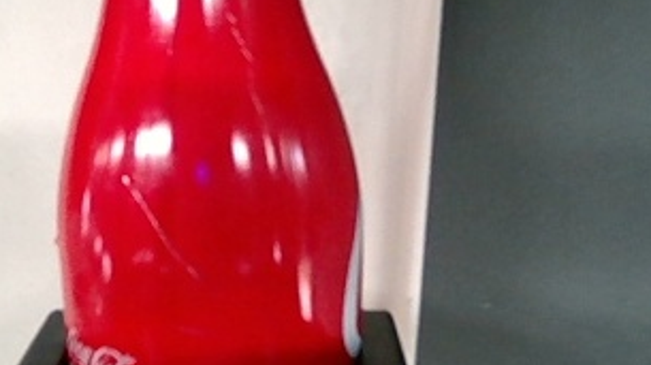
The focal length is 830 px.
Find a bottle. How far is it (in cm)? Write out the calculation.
Location: (212, 205)
Edges: (69, 139), (346, 139)
Span in the image = 346 - 69 = 277 px
True span ≈ 4.1 cm
Depth = focal length * true span / span in the image = 830 * 4.1 / 277 = 12.3 cm
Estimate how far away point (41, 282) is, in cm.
23.6
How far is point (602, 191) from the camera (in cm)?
21.7
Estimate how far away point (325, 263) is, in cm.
12.0
